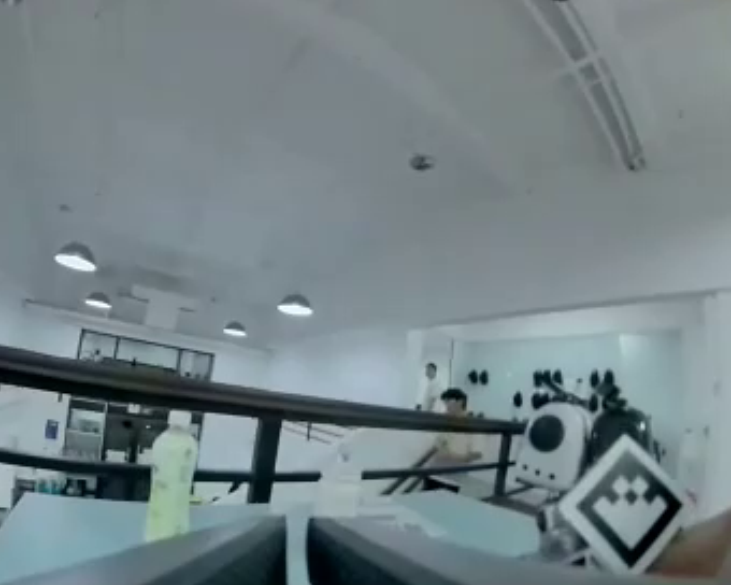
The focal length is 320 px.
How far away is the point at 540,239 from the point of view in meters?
3.517

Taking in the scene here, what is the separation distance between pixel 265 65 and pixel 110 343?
18.625 feet

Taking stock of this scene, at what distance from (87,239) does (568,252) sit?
7.004m

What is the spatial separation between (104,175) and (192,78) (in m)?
1.970

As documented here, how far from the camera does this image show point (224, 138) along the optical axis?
3.219m

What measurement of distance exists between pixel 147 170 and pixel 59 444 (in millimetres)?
6058

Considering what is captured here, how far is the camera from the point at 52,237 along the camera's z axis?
161.54 inches

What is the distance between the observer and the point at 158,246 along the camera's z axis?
4900 millimetres

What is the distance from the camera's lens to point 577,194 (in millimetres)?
3305

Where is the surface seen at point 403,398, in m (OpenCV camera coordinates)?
(0.580, 1.519, 4.587)

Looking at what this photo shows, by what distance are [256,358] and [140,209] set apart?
3.772 meters

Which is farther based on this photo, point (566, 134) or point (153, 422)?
point (153, 422)

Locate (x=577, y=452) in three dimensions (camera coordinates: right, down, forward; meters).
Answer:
(1.008, 0.678, 1.302)

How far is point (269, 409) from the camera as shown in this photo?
78.2cm

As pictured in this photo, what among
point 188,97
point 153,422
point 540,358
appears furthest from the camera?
point 153,422

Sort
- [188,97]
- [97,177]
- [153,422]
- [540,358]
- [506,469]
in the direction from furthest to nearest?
1. [153,422]
2. [540,358]
3. [97,177]
4. [188,97]
5. [506,469]

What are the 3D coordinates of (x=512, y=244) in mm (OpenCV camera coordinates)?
(1678, -578, 3748)

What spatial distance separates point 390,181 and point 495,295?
1775 mm

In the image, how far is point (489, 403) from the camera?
16.556 ft

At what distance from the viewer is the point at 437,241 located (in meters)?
4.489

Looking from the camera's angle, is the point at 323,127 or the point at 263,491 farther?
the point at 323,127

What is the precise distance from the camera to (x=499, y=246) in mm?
3851

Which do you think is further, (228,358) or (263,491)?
(228,358)
